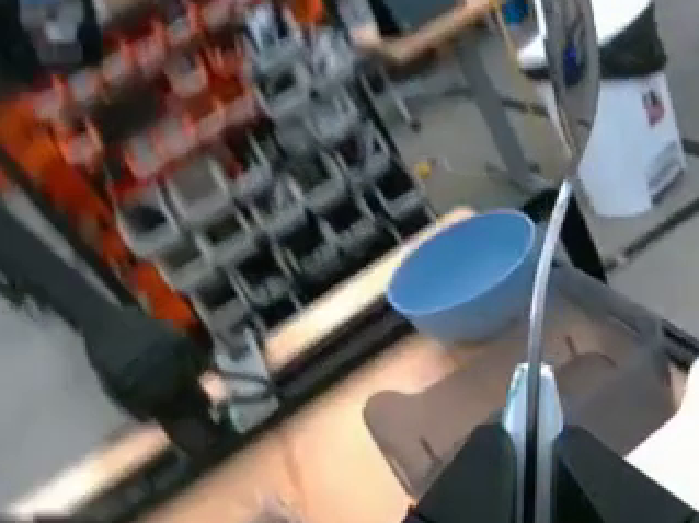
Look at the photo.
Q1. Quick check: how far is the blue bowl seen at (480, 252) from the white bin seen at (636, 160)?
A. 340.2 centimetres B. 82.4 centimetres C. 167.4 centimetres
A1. C

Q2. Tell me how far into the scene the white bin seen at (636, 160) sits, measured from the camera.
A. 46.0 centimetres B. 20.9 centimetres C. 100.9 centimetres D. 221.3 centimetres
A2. D

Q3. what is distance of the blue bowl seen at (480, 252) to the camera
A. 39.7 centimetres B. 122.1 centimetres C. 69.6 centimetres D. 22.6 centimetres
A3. C

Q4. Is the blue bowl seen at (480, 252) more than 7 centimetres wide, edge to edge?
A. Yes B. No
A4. A

